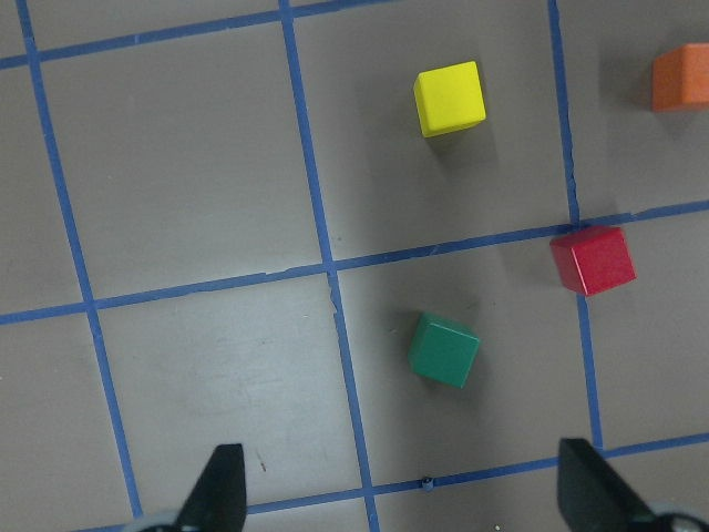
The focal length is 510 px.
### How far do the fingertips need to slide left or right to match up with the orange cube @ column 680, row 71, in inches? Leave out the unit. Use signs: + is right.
10.5

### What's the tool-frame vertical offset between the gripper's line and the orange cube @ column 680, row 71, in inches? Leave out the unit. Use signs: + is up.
7.7

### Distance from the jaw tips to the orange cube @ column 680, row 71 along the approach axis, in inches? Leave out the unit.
11.8

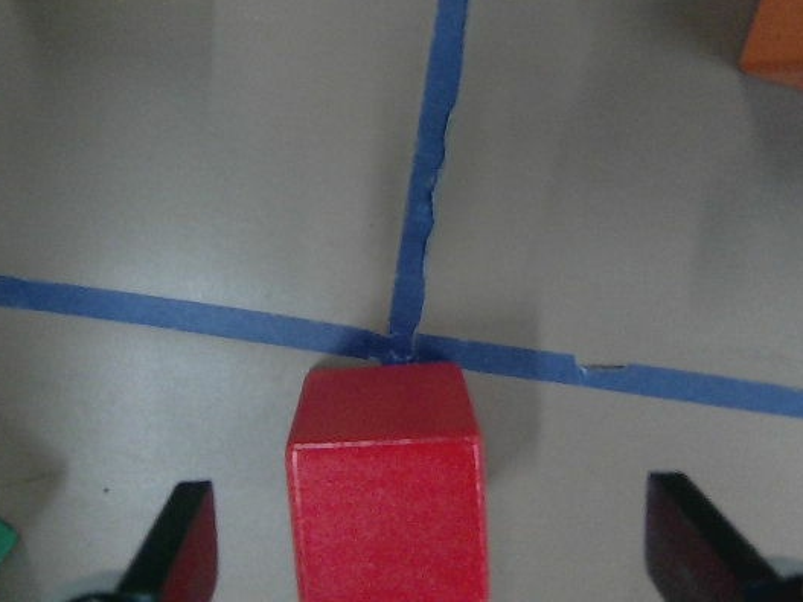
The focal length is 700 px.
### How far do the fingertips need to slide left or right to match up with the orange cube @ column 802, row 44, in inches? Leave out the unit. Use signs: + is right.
3.7

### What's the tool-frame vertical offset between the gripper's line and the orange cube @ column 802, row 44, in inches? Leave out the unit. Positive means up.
4.1

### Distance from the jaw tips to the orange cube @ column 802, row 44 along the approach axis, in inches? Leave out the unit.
0.9

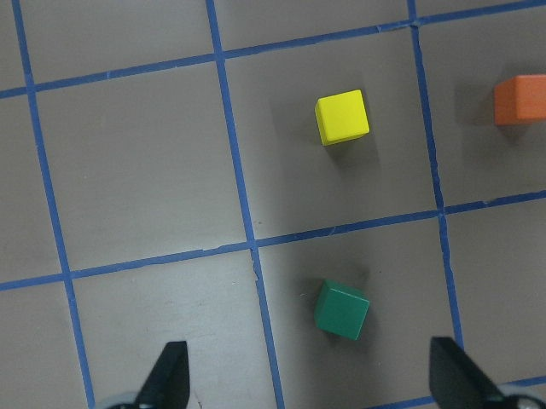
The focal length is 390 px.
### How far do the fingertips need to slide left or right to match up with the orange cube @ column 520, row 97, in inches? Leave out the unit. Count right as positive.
10.5

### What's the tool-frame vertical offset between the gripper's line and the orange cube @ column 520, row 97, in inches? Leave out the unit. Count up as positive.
5.9

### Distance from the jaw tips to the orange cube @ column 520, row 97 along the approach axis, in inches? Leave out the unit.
11.9

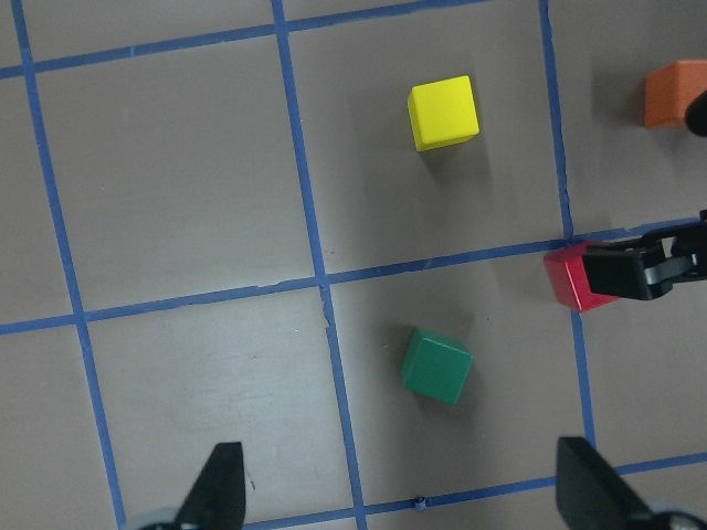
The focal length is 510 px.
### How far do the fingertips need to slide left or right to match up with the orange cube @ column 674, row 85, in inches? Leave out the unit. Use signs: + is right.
10.3

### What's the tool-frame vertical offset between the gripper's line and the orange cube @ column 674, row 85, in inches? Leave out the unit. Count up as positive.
7.2

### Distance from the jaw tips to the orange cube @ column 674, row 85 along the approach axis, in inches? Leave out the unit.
11.7

